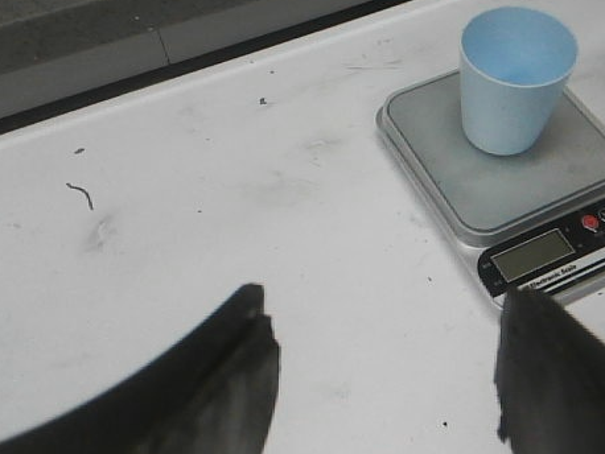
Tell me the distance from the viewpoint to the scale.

448 mm

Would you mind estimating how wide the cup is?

67 mm

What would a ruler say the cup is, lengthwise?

98 mm

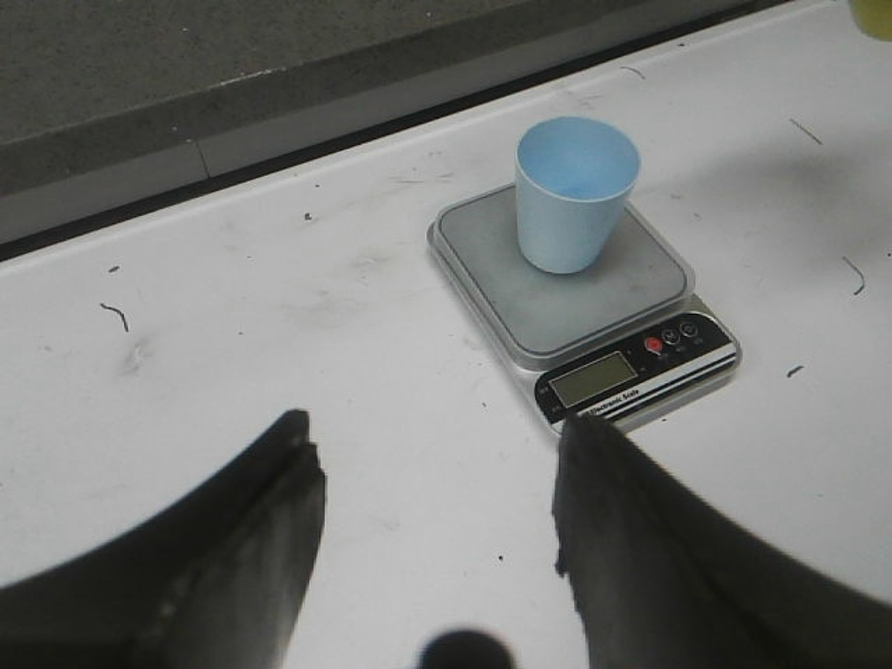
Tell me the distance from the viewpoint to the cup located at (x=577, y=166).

442 mm

